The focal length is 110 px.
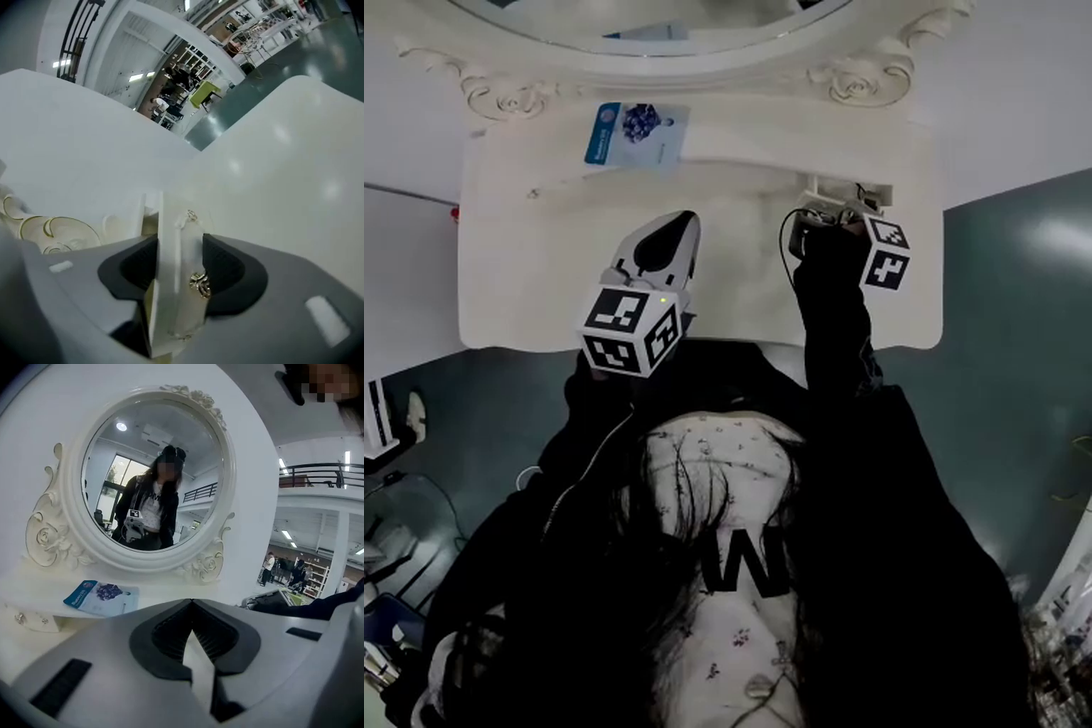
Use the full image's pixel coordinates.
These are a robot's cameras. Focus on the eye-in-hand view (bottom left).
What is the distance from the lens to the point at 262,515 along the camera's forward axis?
558 millimetres

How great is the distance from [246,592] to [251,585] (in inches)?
2.76

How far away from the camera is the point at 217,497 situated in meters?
0.386

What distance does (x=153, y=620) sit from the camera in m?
0.064

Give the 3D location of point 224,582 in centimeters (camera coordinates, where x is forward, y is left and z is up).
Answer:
(49.5, -21.4, -18.7)

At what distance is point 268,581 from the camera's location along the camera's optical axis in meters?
3.855

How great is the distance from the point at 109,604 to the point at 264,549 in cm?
91.7

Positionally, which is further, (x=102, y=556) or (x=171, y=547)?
(x=171, y=547)

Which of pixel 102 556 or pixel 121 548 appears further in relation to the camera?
pixel 121 548

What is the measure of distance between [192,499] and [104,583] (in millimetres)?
374

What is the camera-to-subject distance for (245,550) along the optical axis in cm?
52.7

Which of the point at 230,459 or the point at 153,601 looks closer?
the point at 153,601

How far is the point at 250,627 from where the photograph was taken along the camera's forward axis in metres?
0.046

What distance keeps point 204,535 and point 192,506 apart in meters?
0.110

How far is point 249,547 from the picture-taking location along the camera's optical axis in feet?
1.772

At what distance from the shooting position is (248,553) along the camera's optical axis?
1.813 ft

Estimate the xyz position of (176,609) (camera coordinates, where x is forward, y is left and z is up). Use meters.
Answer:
(0.084, 0.006, -0.054)
